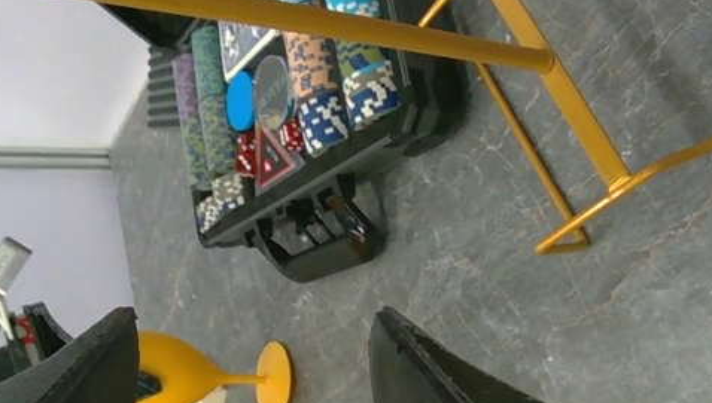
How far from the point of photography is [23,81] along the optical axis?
86.6 cm

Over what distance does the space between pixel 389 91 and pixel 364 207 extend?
0.423ft

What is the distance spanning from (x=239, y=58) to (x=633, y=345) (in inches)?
14.72

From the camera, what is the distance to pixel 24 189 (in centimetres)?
101.8

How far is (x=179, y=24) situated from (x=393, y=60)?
1.092 feet

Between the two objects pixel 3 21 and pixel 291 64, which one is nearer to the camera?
pixel 291 64

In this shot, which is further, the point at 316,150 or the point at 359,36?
the point at 316,150

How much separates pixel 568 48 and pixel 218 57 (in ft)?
1.068

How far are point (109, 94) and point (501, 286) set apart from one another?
2.452 ft

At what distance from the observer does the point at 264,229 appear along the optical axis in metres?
0.554

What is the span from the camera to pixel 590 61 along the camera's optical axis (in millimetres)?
366

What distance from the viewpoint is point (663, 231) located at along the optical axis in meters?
0.334

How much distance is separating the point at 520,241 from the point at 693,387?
11.7 cm

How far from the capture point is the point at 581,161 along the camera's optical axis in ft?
1.212

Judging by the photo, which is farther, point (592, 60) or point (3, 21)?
point (3, 21)

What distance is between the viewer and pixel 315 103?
0.452 meters

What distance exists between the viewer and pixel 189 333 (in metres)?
0.793

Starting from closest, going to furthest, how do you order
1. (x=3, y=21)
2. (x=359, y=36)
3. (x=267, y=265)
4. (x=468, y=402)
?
(x=468, y=402) < (x=359, y=36) < (x=267, y=265) < (x=3, y=21)

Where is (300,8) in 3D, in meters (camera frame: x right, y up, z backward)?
(-0.021, 0.070, -0.238)

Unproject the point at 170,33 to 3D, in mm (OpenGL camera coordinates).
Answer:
(-196, 177, -668)

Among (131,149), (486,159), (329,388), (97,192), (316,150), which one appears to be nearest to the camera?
(486,159)

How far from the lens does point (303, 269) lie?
1.790 ft

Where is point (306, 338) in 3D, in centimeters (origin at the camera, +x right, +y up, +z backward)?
(-4.7, -12.6, -58.4)
